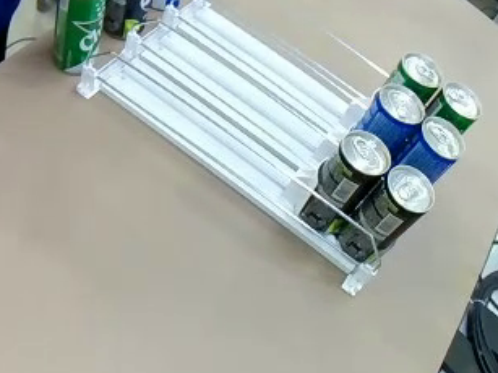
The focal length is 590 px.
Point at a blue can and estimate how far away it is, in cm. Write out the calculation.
Position in the image: (393, 115)
Endpoints: (371, 104), (415, 132)
Apparent size = sqrt((415 - 371)^2 + (132 - 104)^2) = 52 px
True size ≈ 5.3 cm
Distance from the camera = focal length * true size / apparent size = 590 * 5.3 / 52 = 60.1 cm
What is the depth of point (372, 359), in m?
0.582
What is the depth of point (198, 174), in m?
0.618
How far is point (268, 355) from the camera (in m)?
0.551
